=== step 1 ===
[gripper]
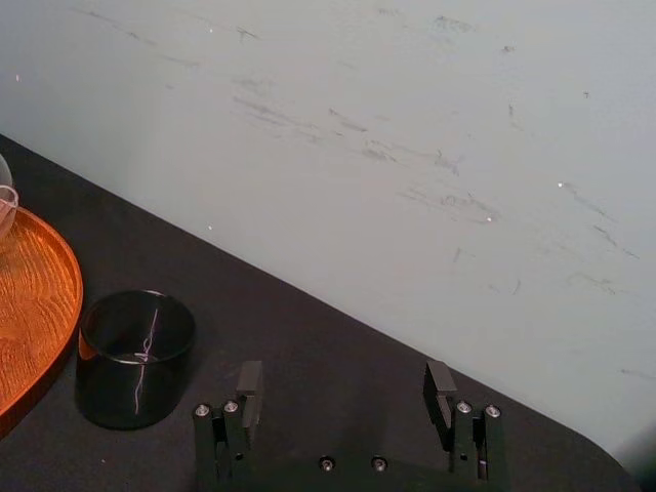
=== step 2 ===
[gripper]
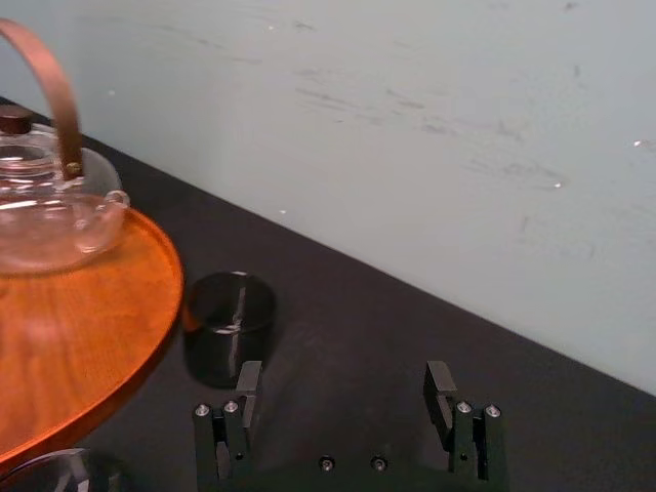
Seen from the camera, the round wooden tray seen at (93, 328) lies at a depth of 0.31 m.
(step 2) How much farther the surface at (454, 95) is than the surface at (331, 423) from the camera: 0.06 m.
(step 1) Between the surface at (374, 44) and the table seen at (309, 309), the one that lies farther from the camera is the table seen at (309, 309).
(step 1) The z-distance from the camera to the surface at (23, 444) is 0.22 m.
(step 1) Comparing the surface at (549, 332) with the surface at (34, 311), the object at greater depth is the surface at (549, 332).
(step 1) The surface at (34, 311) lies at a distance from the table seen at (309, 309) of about 0.23 m.
